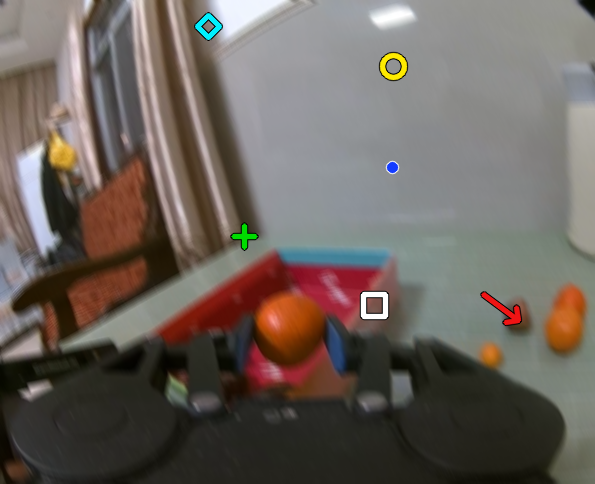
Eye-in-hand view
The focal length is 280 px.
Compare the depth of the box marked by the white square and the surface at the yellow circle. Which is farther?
surface at the yellow circle
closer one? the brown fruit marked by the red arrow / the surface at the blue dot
brown fruit marked by the red arrow
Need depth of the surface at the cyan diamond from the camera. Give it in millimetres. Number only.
650
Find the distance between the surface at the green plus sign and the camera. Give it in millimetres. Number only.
794
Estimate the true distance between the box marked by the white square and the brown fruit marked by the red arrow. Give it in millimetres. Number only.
138
